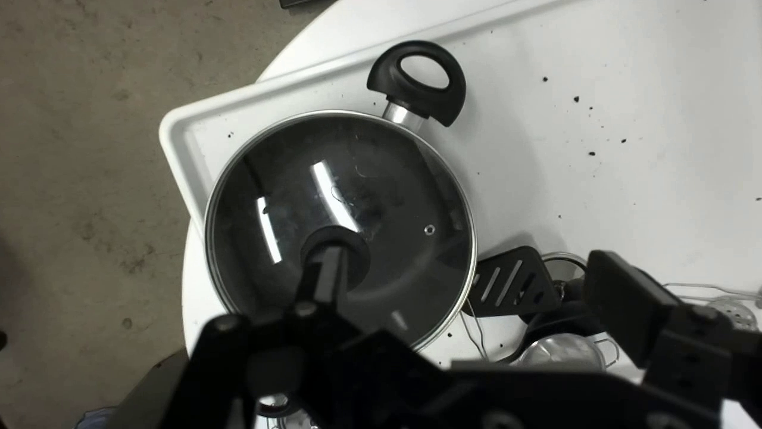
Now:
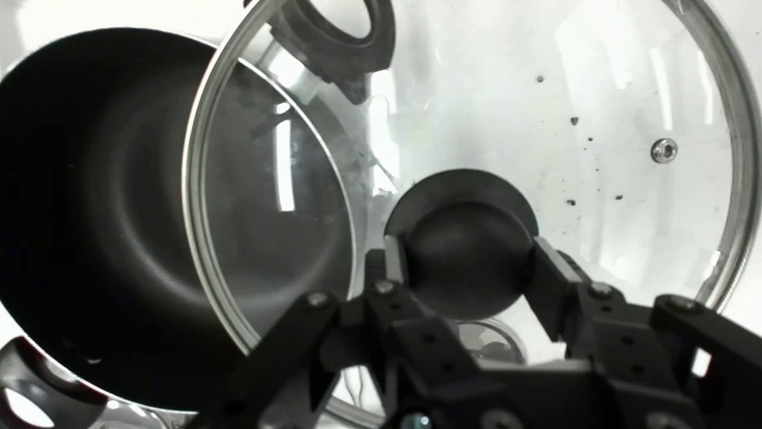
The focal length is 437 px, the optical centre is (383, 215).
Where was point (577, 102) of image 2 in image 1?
[575, 87]
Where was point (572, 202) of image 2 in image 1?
[593, 154]
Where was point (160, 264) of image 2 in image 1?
hidden
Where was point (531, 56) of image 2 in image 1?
[535, 66]
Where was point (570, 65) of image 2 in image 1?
[562, 64]
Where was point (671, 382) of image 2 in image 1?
on the gripper
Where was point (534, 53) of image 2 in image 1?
[536, 64]
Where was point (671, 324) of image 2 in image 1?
on the gripper
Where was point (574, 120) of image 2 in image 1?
[576, 99]
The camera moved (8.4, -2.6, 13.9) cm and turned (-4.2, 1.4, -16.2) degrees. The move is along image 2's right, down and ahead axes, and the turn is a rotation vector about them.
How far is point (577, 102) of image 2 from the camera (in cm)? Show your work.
In image 1: (575, 87)
Lens distortion: small
With the camera's turn undone = (575, 87) rotated by (4.2, -1.4, 16.2) degrees = (599, 112)
Parallax in x = 599 - 577 = 22 px
Pixels from centre = 599 - 383 = 216 px
Depth = (focal length * move right - pixels from centre * move ahead) / parallax = (437 * 8.4 - 216 * 13.9) / 22 = (3670.8 - 3002.4) / 22 = 668.4 / 22 = 30.4 cm
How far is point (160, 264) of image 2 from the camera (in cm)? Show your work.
In image 1: hidden, so can't triangulate
Estimated depth: about 37.5 cm
